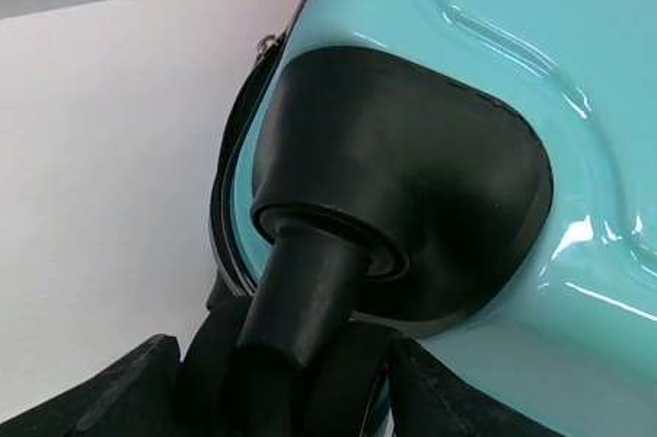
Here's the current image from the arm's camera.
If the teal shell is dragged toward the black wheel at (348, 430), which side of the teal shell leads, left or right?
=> Left.
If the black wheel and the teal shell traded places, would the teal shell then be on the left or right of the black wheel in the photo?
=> Left.
